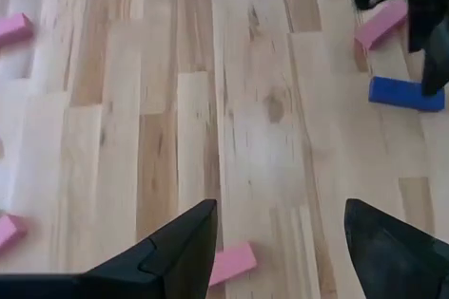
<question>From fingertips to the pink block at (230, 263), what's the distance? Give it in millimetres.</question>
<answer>195</answer>
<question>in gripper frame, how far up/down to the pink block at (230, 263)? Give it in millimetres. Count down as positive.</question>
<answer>131</answer>
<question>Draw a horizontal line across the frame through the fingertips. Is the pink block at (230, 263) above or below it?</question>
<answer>below</answer>
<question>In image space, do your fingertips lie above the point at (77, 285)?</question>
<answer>yes</answer>
